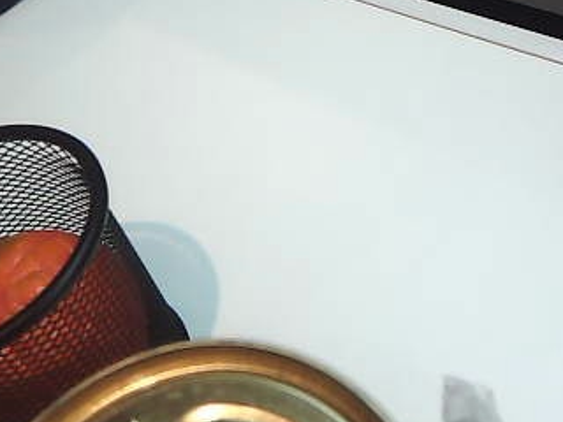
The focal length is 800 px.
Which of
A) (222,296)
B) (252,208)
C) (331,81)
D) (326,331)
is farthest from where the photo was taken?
(331,81)

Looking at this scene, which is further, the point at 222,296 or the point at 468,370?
the point at 222,296

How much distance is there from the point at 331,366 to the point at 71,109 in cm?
21.4

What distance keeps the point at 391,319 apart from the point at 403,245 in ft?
0.108

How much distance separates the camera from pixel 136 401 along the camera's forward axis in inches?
3.74

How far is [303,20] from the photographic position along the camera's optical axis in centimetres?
42.7

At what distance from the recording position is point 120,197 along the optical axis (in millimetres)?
376

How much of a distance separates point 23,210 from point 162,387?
21.1 centimetres

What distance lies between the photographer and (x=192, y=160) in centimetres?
38.0

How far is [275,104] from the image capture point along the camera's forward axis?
0.391 metres

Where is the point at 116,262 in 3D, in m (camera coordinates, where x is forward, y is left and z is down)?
(0.255, 0.052, 0.016)

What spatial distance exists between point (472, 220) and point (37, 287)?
167mm

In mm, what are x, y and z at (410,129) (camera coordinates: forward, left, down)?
(360, -59, -37)

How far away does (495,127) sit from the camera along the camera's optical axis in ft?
1.140

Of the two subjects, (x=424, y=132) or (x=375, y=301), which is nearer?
(x=375, y=301)

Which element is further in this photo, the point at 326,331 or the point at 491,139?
the point at 491,139

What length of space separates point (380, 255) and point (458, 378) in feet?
0.194

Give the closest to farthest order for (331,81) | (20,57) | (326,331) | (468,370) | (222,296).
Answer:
(468,370) → (326,331) → (222,296) → (331,81) → (20,57)

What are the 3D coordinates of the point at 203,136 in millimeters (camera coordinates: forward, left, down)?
(389, 38, -36)

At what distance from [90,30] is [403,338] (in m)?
0.278

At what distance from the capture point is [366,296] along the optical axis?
1.022 ft

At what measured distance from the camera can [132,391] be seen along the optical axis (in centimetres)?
9.5

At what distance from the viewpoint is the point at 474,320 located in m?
0.295
